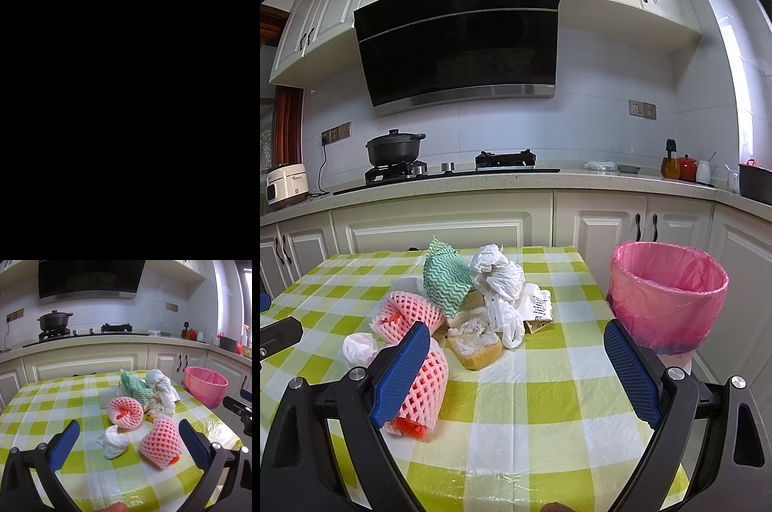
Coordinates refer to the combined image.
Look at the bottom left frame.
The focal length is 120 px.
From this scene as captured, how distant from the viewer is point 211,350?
0.790 meters

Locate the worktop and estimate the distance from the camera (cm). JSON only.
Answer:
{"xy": [56, 407], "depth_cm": 36.0}

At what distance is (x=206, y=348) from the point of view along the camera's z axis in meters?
0.786

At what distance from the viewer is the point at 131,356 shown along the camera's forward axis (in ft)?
2.231

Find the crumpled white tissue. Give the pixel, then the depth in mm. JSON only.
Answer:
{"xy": [113, 443], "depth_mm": 206}

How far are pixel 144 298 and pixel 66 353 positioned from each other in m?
1.029

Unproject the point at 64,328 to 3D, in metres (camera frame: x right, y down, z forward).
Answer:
(-0.420, -0.387, 0.667)

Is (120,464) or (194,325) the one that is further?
(194,325)

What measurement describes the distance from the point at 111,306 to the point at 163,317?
1.950 ft

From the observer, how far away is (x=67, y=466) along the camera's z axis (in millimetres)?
187

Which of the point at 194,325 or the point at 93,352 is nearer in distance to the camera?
the point at 93,352

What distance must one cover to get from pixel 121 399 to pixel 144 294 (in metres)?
1.253

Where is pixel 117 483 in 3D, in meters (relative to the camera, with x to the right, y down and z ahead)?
(-0.018, 0.181, 0.168)

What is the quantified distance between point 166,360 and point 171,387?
0.430 metres

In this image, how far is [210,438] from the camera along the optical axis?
247mm

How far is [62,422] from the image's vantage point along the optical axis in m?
0.303

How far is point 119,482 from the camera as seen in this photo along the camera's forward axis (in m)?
0.170

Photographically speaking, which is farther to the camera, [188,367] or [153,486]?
[188,367]

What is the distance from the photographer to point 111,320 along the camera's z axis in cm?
105.3
